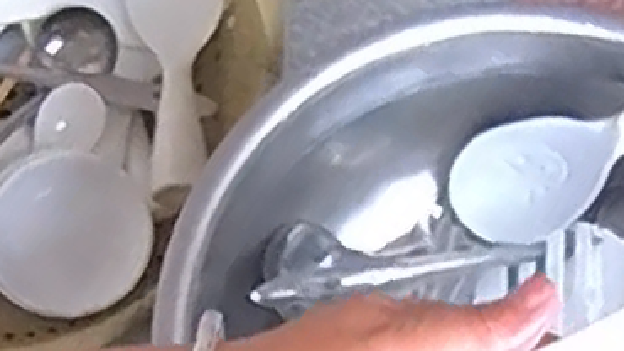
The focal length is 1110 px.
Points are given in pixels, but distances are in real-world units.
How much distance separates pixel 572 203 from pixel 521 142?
4.4cm

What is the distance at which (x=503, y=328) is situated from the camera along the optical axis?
32.8 cm

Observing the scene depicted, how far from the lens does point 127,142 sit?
2.320ft

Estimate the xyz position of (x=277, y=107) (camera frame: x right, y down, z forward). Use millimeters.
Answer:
(-18, -35, 566)

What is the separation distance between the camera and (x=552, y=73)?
24.10 inches

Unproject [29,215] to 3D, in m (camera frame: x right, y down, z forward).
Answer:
(-0.166, 0.023, 0.642)

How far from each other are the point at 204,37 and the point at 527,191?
231mm

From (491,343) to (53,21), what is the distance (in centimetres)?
47.4

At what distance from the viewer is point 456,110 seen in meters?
0.625

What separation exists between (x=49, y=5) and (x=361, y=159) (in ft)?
0.834

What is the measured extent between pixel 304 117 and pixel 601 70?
16.4 centimetres

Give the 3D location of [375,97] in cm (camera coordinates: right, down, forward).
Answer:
(3.4, -4.2, 59.7)

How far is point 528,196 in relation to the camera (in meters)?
0.631

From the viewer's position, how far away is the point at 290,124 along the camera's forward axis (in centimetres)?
58.4

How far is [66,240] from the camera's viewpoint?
658 mm

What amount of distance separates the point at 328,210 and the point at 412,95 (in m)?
0.080

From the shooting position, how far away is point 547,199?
0.627m

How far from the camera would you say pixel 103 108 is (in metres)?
0.698
